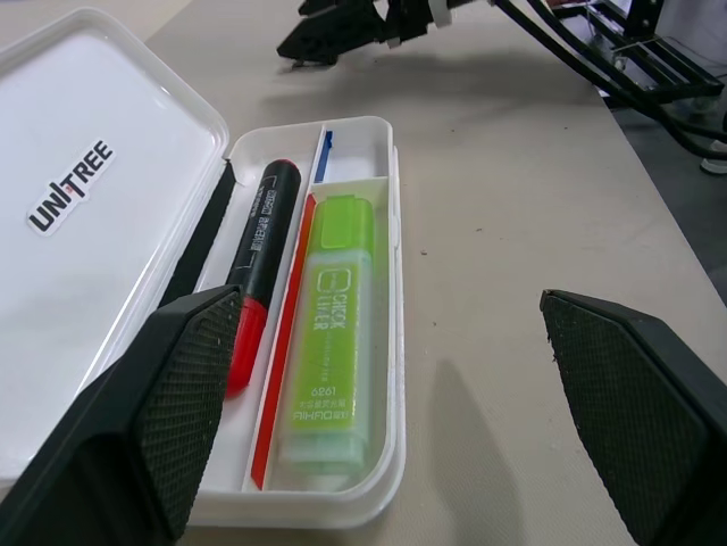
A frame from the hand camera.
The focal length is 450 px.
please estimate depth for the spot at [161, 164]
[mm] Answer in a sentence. From the lens, the spot at [161, 164] is about 200 mm away.
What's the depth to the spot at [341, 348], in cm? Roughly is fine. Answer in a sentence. Seen from the camera, the spot at [341, 348] lies at a depth of 13 cm.
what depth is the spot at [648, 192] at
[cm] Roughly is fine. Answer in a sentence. From the viewpoint of this photo, the spot at [648, 192] is 19 cm away.
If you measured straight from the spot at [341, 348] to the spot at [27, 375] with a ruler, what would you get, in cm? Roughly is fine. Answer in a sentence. Taking depth into account, the spot at [341, 348] and the spot at [27, 375] are 9 cm apart.
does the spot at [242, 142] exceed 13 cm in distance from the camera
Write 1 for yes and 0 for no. 1
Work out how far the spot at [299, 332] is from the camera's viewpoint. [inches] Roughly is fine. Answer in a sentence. The spot at [299, 332] is at a depth of 6 in.
